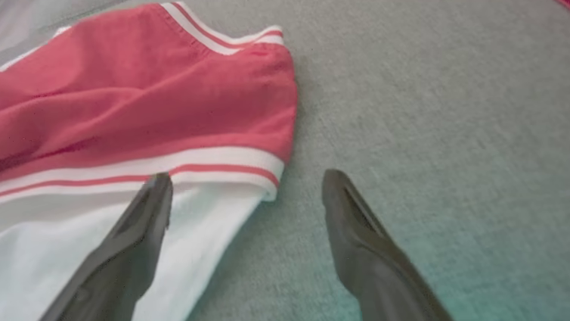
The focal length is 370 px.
Q1. Next, the distance between the surface at (258, 56) and the surface at (94, 230). In centimetres, please. Round it. Don't use digits.
A1. Ten centimetres

Q2. The surface at (206, 105) or the surface at (256, 162): which one is farther away from the camera?
A2. The surface at (206, 105)

Q3. How much is the distance from the surface at (500, 190) to the surface at (509, 241) (centimetres)? Round it. Don't use digits.
A3. Two centimetres

